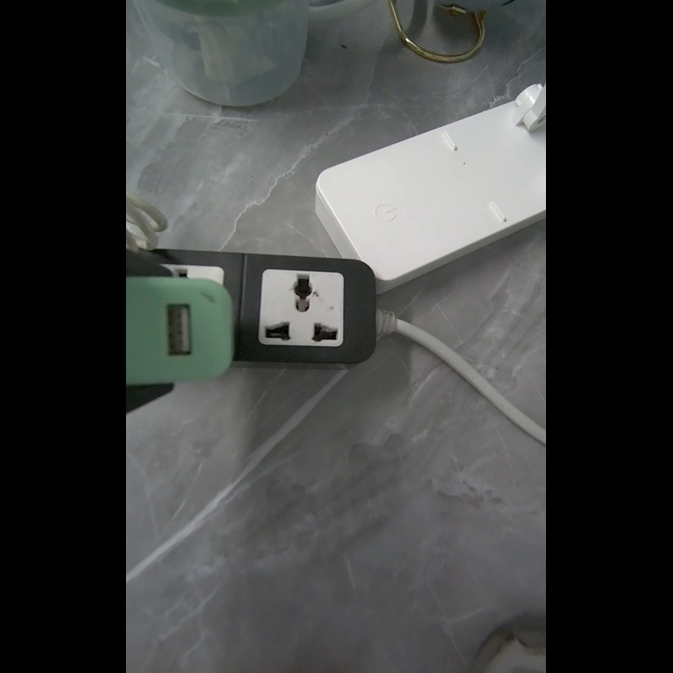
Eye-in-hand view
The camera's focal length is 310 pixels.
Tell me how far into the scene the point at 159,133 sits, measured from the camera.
~173 millimeters

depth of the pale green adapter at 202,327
~78 millimeters

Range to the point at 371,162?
~160 millimeters

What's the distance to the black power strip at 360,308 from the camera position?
~140 millimeters

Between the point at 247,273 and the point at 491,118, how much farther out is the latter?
~35 millimeters

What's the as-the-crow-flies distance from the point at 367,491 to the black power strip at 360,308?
~91 millimeters

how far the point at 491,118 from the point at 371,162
~73 millimeters

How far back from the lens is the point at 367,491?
~157 millimeters

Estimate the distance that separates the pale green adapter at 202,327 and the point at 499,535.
~170 millimeters

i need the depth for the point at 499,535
~161 millimeters

